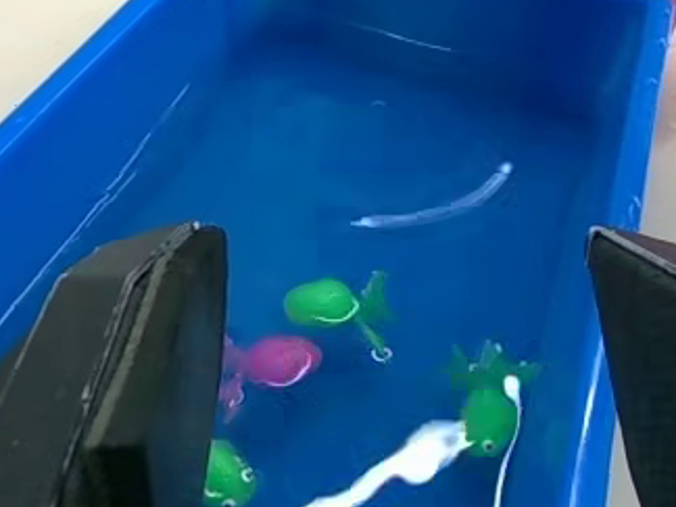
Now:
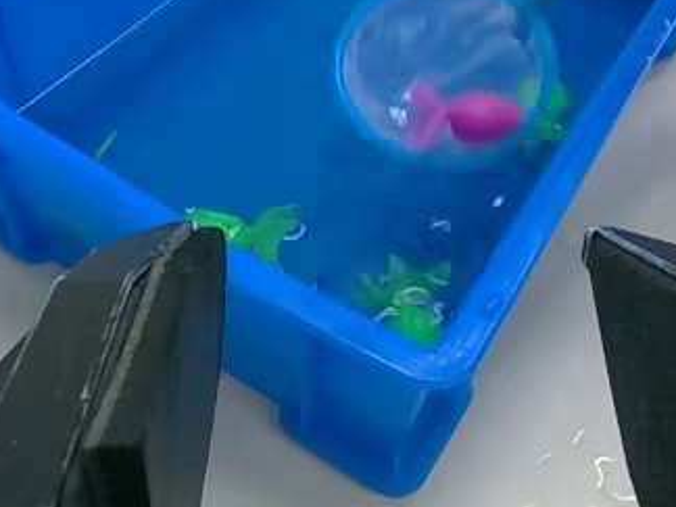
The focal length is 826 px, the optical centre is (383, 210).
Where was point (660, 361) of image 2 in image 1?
on the gripper
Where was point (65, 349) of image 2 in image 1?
on the gripper
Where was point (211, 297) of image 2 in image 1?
on the gripper
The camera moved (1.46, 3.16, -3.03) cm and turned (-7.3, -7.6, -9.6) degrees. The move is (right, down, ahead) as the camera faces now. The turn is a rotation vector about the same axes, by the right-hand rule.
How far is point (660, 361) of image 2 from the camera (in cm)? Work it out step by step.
Match in image 1: it moves with the camera, so can't triangulate
Depth by eye ≈ 7.9 cm
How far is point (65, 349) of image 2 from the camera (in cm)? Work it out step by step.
Match in image 1: it moves with the camera, so can't triangulate
Depth by eye ≈ 6.5 cm
